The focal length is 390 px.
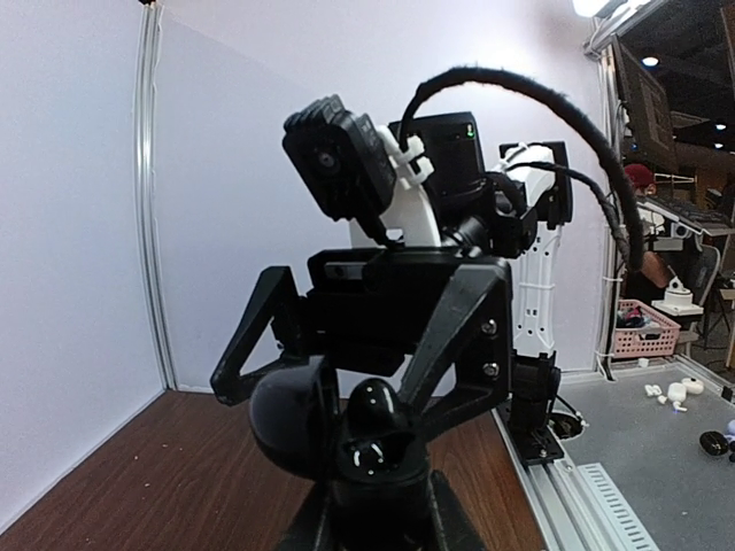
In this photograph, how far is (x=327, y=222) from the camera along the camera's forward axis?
755 mm

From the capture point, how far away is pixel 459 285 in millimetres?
150

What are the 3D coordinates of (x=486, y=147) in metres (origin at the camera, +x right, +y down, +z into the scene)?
(0.214, -0.275, 0.706)

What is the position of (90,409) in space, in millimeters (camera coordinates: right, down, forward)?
(-535, 227, 560)

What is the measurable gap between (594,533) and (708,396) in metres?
0.476

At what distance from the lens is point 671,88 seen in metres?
3.256

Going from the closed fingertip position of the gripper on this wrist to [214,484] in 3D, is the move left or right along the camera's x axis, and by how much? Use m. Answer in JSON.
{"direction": "left", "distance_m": 0.237}

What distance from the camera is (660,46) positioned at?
9.036ft

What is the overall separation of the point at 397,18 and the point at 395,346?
0.747m

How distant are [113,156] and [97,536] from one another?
0.699 m

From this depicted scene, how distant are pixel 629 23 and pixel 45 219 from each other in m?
1.062

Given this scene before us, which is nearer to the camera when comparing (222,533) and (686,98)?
(222,533)

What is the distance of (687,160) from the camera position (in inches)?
142.10

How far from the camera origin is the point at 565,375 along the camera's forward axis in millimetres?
765

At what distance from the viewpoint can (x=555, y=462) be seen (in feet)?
1.609

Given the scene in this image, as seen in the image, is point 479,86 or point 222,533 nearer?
point 222,533

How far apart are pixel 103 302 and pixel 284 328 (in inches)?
25.56

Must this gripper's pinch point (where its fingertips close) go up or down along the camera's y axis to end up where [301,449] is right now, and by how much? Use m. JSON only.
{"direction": "up", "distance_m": 0.023}

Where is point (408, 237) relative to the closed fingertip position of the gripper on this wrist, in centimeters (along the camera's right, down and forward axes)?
(1.5, -7.8, 10.1)

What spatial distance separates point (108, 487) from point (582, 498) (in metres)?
0.676

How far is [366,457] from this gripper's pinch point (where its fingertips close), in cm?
2.9

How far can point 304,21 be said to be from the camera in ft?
2.232

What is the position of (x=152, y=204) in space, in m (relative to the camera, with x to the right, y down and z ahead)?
(-0.513, -0.188, 0.766)

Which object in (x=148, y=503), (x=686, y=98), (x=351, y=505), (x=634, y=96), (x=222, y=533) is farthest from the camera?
(x=686, y=98)

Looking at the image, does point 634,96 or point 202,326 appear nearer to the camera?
point 634,96

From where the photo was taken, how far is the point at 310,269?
0.723 feet

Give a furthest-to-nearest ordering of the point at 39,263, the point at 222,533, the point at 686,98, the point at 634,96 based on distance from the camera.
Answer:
the point at 686,98, the point at 634,96, the point at 39,263, the point at 222,533
